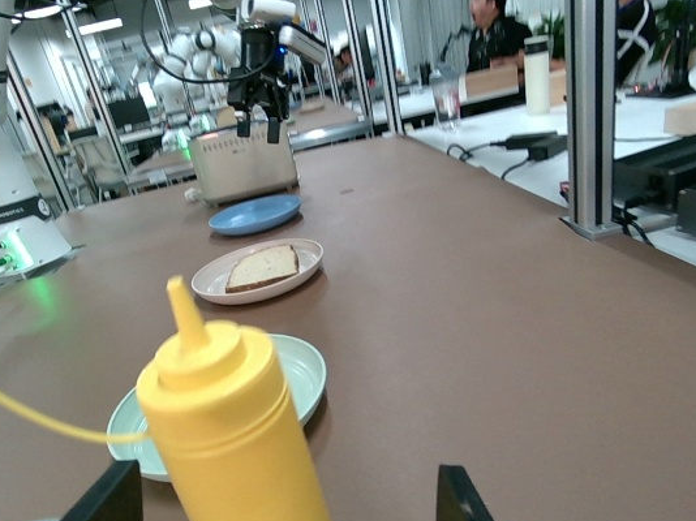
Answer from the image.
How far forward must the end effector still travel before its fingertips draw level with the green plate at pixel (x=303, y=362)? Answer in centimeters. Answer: About 32.5 centimeters, forward only.
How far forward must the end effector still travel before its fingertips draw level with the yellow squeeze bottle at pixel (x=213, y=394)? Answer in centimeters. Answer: About 3.1 centimeters, forward only.
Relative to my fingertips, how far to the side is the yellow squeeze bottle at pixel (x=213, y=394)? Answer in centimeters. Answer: About 3.3 centimeters to the left.
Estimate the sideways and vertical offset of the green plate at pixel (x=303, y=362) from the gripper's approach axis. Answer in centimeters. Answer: The gripper should go 1.0 centimeters to the left and 4.6 centimeters down.
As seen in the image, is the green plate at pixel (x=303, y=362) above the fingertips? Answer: Yes.
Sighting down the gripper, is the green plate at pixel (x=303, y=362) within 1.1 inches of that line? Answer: no
